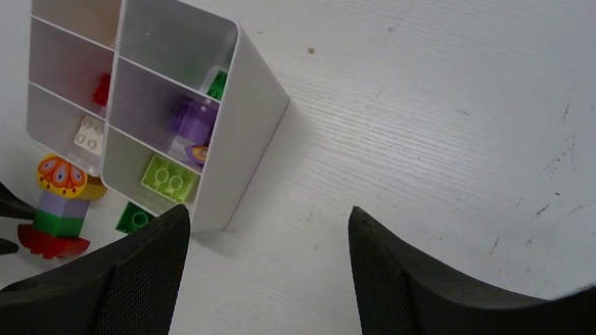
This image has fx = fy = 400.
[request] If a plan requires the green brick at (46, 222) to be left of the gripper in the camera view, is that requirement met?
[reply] yes
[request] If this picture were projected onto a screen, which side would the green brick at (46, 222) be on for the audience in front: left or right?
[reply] left
